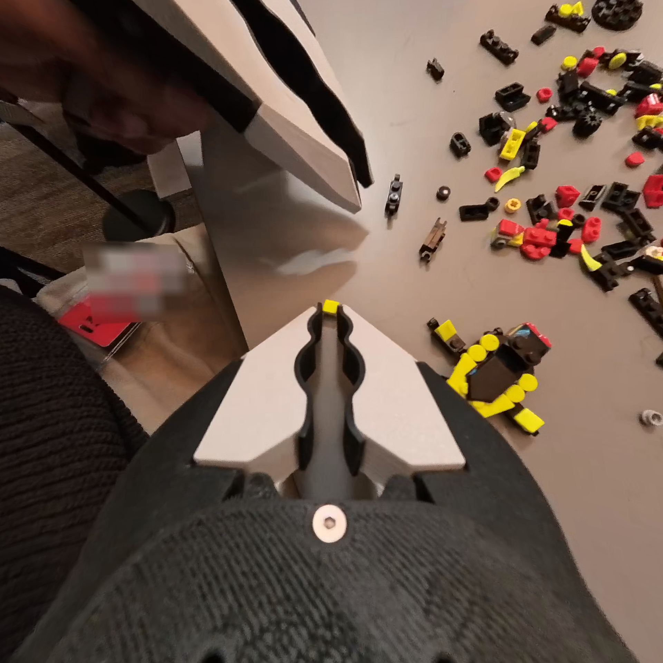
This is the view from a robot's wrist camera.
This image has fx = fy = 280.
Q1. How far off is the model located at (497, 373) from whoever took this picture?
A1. From where the picture was taken, the model located at (497, 373) is about 0.128 m away.

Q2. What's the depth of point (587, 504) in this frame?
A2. Point (587, 504) lies at roughly 0.135 m from the camera.

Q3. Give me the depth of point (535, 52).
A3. The photo places point (535, 52) at a depth of 0.197 m.

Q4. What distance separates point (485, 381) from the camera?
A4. The photo places point (485, 381) at a depth of 0.127 m.

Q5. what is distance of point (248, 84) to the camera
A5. Point (248, 84) is at a depth of 0.094 m.

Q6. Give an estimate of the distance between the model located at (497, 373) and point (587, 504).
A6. The actual distance between the model located at (497, 373) and point (587, 504) is close to 0.081 m.

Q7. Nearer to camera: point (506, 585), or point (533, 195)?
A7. In the comparison between point (506, 585) and point (533, 195), the closer to the camera is point (506, 585).

